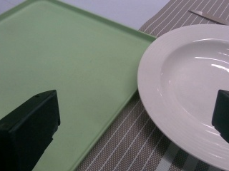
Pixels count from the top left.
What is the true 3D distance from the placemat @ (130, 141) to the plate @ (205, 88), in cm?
12.8 centimeters.
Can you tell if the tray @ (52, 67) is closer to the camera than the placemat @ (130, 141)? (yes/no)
No.
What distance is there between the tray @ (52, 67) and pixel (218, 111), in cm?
25.7 centimeters.
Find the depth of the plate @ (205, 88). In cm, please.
21.2 centimeters.
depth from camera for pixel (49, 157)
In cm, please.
19.0 centimeters.
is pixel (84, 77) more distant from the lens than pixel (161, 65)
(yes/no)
Yes.
